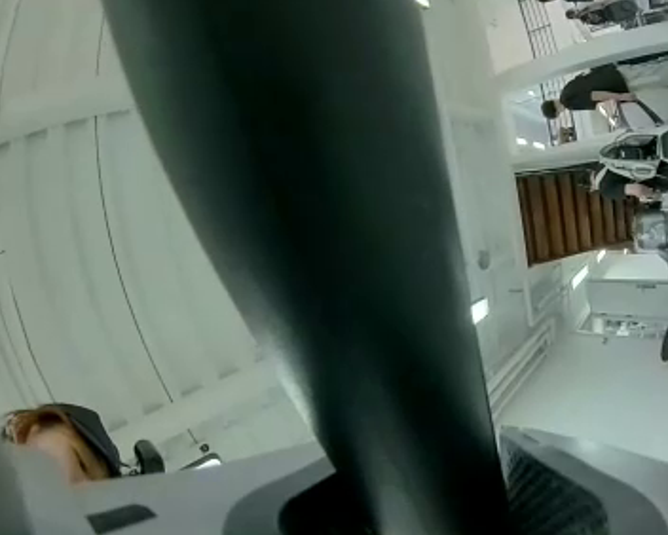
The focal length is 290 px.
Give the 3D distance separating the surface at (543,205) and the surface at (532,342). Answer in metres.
1.92 meters.
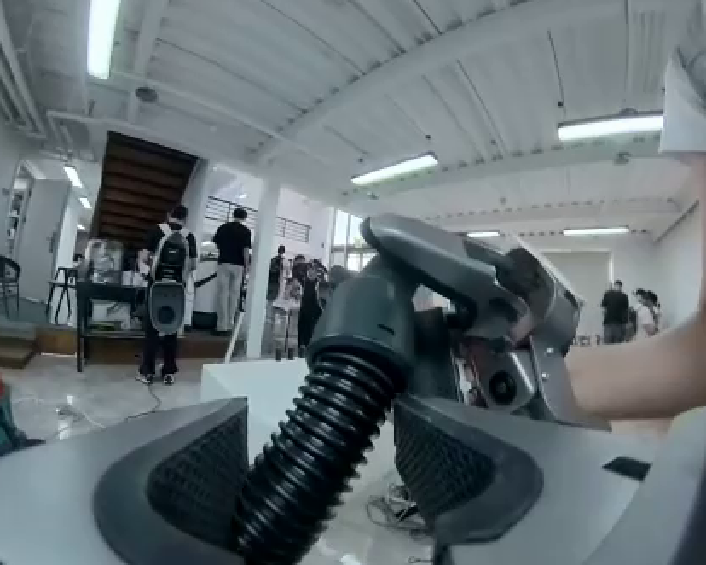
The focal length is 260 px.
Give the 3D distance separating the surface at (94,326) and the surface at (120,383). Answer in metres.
0.76 meters.
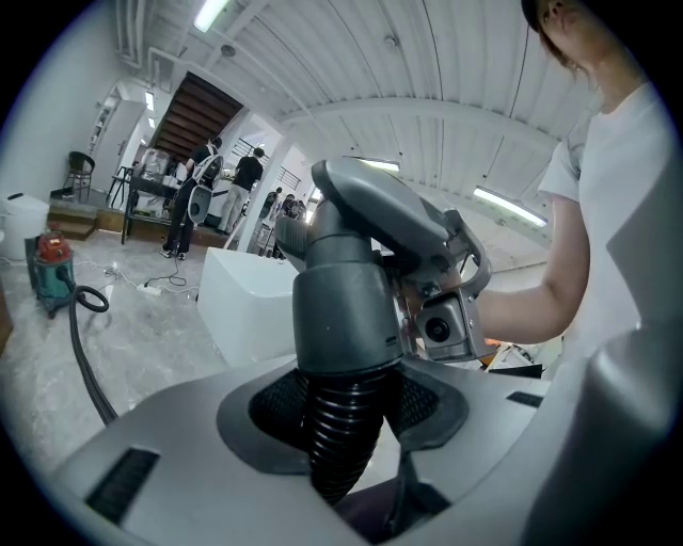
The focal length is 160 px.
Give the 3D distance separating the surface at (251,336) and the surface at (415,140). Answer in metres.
3.04 meters.
